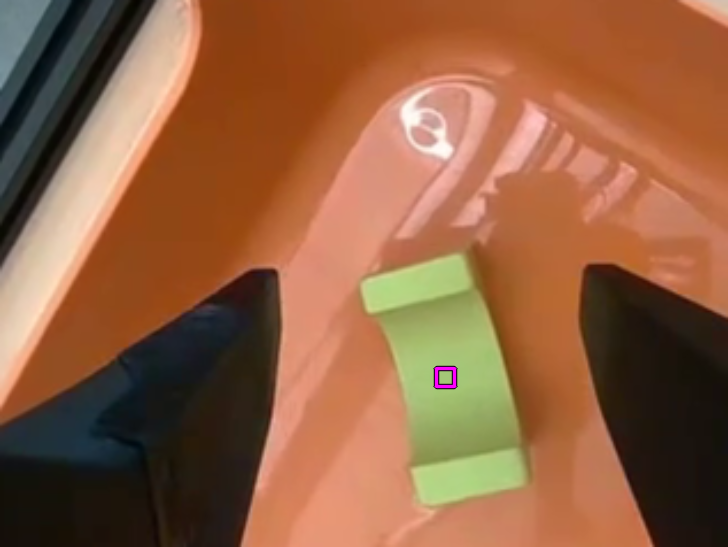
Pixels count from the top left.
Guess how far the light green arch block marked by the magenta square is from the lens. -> 19.1 centimeters.
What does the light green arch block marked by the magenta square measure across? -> 2.9 centimeters.
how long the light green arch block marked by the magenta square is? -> 6.2 centimeters.
